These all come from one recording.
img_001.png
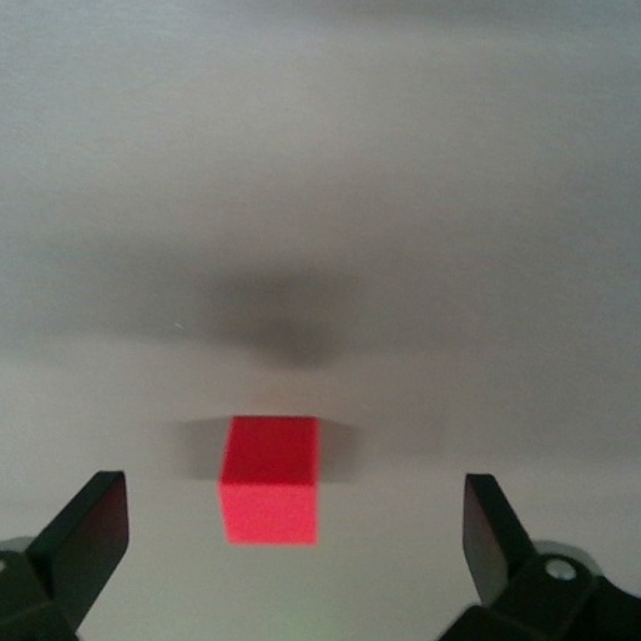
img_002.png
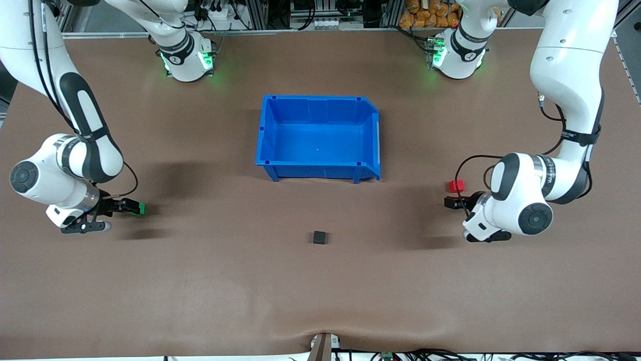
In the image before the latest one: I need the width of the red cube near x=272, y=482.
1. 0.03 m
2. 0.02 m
1.
